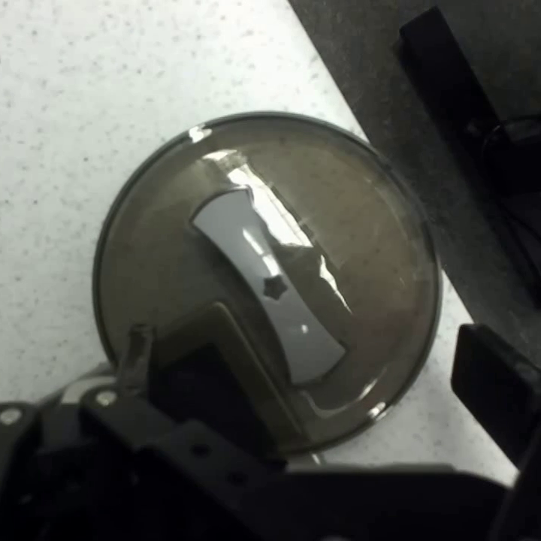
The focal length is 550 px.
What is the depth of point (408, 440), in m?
0.189
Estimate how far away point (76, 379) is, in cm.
19.1
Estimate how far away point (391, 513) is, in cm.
8.6
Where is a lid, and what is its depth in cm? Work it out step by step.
Position in the image: (266, 241)
Edges: (125, 187), (426, 355)
Size in pixels = sqrt((426 - 125)^2 + (355 - 187)^2) = 345 px
Physical size ≈ 11.1 cm
Depth = focal length * physical size / size in pixels = 550 * 11.1 / 345 = 17.7 cm
